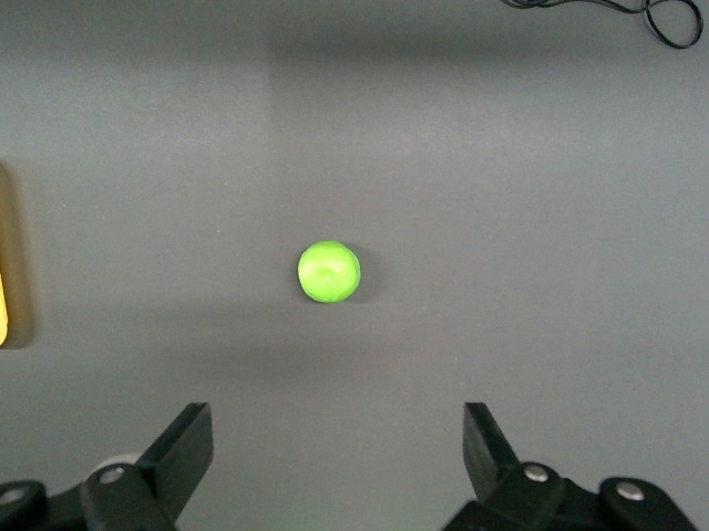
Distance of the point at (143, 507) relative to the point at (614, 332)? Give it in centimetres.
Answer: Roughly 63.5 cm.
distance from camera to the point at (398, 394)? Give it in centimetres.
Answer: It's roughly 60.5 cm from the lens.
Tell me: the point at (503, 141) or the point at (415, 481), which is nearer the camera?
Answer: Pretty sure it's the point at (503, 141).
